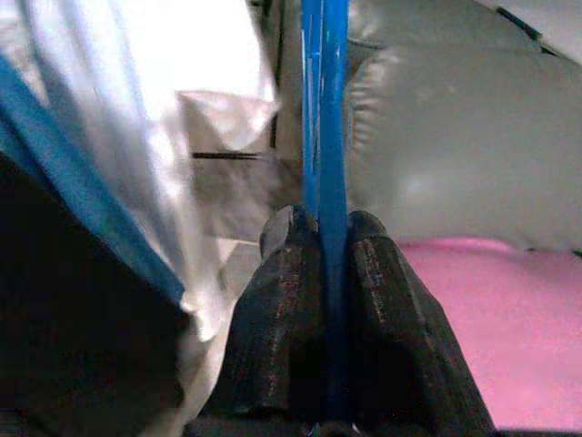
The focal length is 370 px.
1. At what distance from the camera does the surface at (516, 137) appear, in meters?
About 0.359 m from the camera.
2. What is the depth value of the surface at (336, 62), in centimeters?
Around 10.2 cm.
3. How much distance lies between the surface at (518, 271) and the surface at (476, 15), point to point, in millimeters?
My estimate is 347 mm.
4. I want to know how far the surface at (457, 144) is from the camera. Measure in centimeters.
The depth is 35.5 cm.
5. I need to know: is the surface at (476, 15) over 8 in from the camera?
Yes
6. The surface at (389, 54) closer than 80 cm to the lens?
Yes
